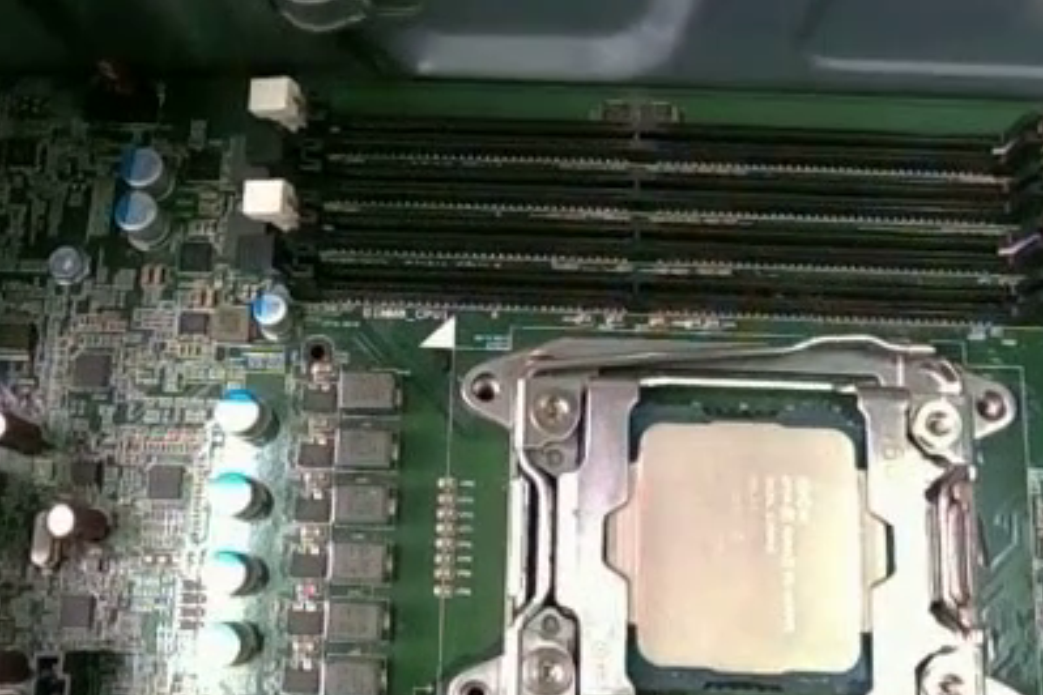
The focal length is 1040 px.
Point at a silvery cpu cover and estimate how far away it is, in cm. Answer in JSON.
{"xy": [547, 549], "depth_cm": 18.4}
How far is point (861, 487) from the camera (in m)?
0.183
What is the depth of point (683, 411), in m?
0.189
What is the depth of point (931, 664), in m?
0.177
